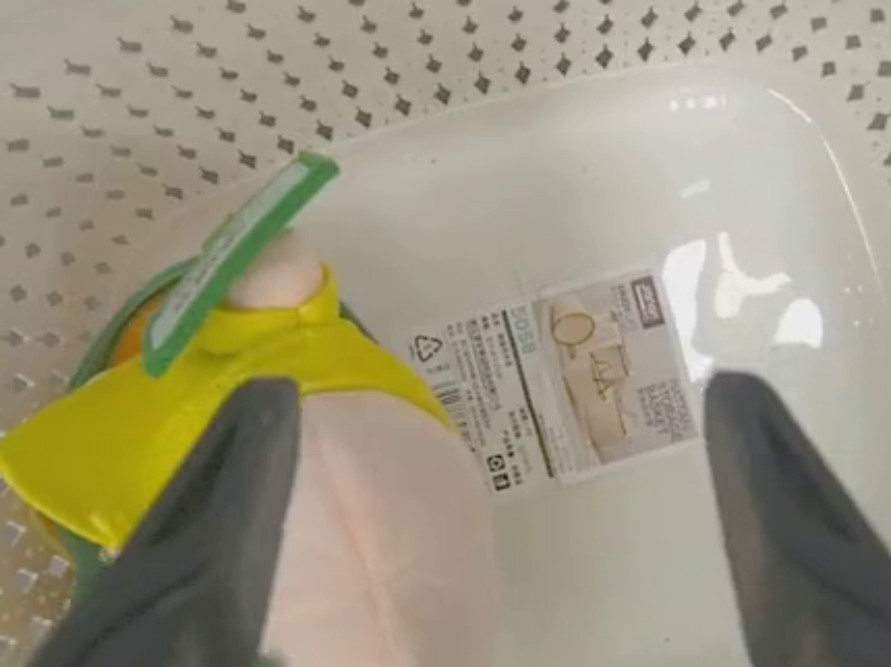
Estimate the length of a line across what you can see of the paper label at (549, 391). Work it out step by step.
True size ≈ 5.9 cm
Endpoints: (524, 302), (575, 481)
Size in pixels = sqrt((575 - 524)^2 + (481 - 302)^2) = 186 px
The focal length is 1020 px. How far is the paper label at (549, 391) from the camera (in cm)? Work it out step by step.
Depth = focal length * true size / size in pixels = 1020 * 5.9 / 186 = 32.4 cm
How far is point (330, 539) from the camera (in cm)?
17.5
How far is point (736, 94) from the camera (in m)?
0.318
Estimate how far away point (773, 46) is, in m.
0.296
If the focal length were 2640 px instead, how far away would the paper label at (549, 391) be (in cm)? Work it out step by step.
Depth = focal length * true size / size in pixels = 2640 * 5.9 / 186 = 83.7 cm
